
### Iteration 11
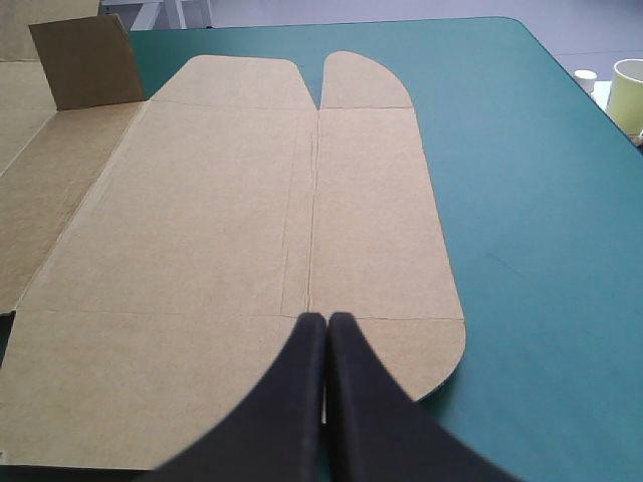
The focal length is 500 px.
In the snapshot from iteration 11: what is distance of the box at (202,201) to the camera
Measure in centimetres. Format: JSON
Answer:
{"result_cm": 35.6}

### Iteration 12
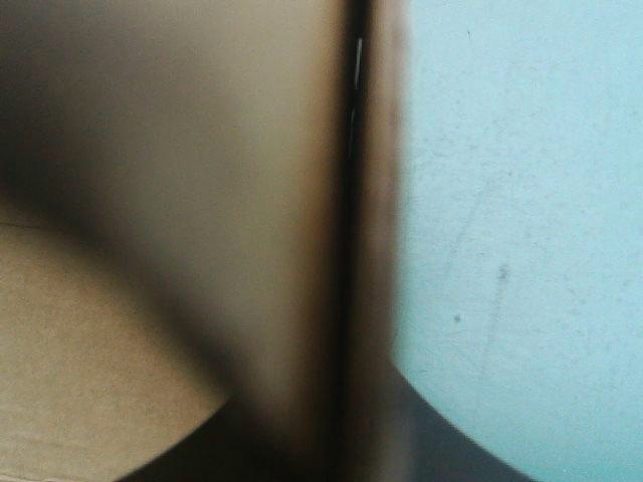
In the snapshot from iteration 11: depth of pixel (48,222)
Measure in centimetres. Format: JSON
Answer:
{"result_cm": 34.1}
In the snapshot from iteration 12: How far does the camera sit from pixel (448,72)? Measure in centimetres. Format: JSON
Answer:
{"result_cm": 29.9}

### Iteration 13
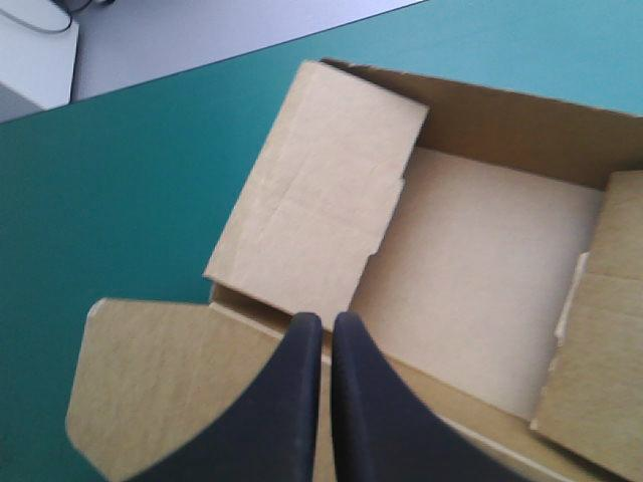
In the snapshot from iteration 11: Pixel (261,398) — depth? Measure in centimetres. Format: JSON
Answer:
{"result_cm": 8.1}
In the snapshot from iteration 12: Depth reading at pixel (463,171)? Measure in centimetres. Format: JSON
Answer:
{"result_cm": 29.7}
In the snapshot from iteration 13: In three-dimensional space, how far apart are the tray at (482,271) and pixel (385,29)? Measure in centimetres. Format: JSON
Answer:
{"result_cm": 25.4}
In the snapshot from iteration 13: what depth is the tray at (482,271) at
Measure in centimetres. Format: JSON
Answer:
{"result_cm": 36.3}
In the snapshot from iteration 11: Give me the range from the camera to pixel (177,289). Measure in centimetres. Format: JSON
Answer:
{"result_cm": 29.1}
